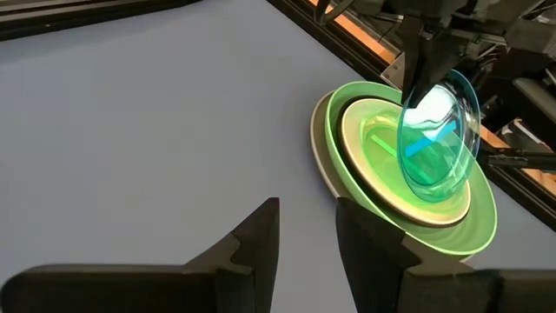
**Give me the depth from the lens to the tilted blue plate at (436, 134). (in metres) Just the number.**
0.325

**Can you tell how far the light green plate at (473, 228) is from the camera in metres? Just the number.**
0.329

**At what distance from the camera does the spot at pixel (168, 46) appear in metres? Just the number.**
0.345

